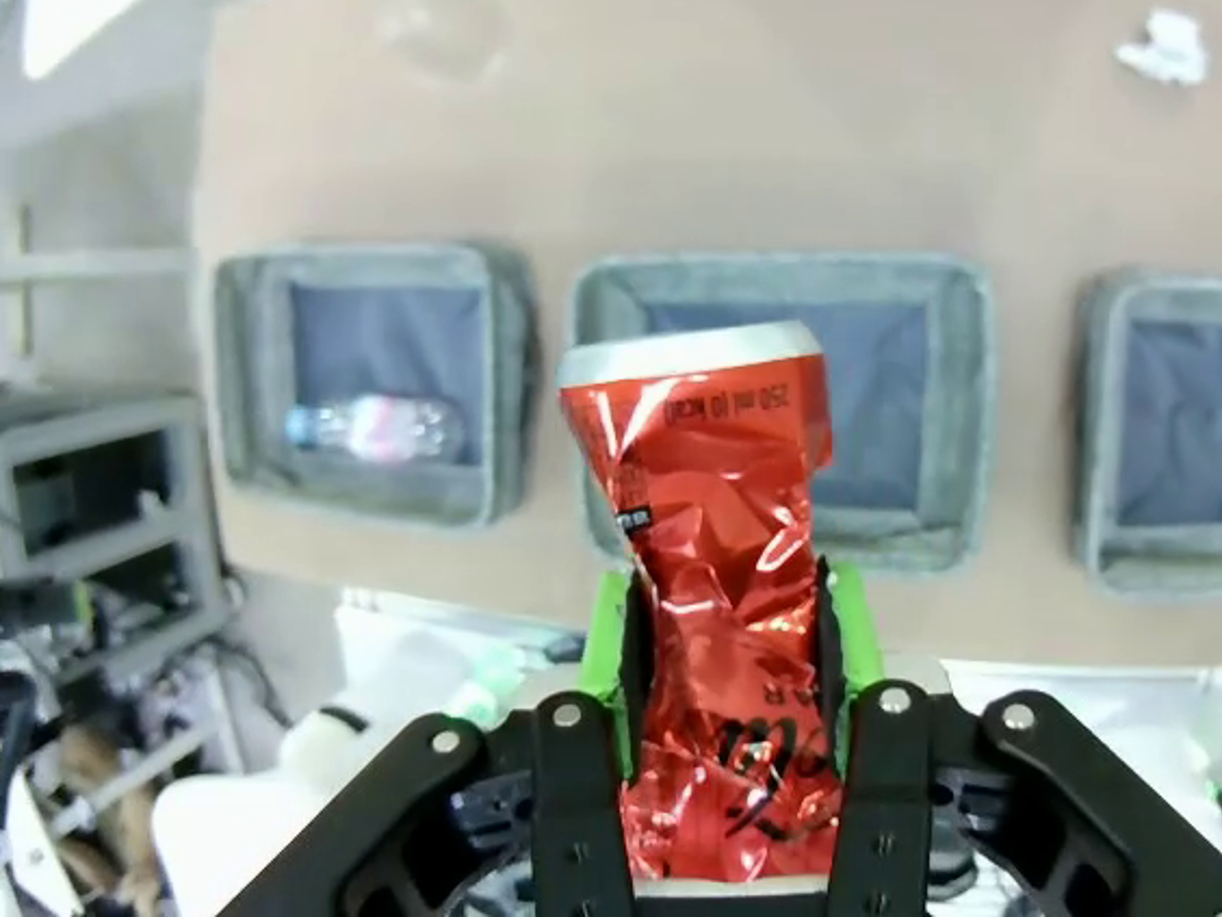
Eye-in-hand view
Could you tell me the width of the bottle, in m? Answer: It measures about 0.056 m.
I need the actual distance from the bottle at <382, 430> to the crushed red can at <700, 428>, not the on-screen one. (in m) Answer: Approximately 0.551 m.
